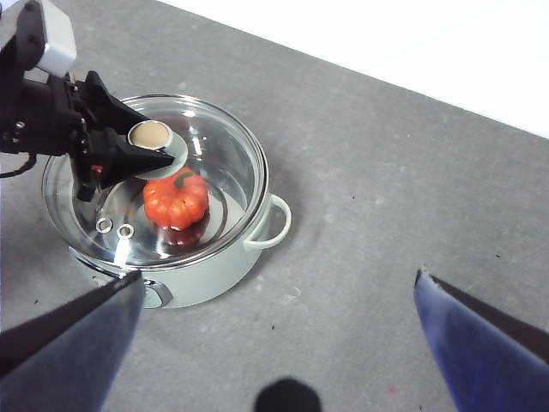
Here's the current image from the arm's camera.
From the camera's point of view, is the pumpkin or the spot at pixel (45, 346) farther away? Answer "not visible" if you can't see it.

the pumpkin

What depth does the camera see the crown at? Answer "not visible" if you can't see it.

not visible

